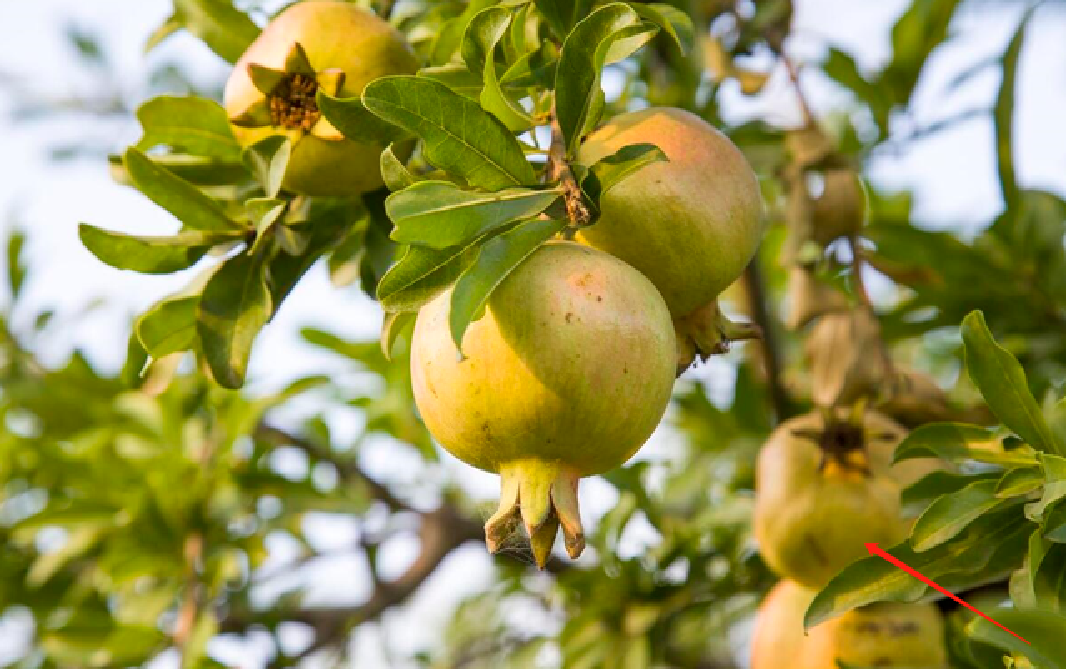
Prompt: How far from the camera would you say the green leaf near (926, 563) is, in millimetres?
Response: About 585 mm from the camera.

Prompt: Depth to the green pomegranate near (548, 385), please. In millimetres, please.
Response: Somewhere near 495 mm.

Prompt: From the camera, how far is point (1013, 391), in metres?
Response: The camera is 0.571 m from point (1013, 391).

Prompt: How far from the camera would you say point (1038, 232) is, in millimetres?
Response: The camera is 861 mm from point (1038, 232).

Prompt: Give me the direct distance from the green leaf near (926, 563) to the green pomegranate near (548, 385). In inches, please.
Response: Close to 6.4 in.

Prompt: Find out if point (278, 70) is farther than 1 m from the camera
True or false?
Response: false

